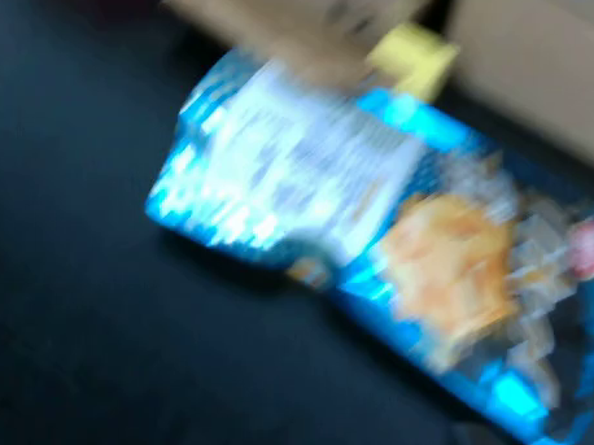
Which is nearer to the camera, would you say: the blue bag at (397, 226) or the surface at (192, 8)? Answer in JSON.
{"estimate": "blue bag at (397, 226)"}

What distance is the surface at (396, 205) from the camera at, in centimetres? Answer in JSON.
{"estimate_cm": 36.9}

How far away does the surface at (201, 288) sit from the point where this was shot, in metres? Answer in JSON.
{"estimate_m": 0.384}

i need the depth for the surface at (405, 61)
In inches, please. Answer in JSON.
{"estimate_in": 17.1}

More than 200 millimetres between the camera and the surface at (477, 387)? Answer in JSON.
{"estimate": true}

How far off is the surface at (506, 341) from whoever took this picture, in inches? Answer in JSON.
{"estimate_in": 14.2}

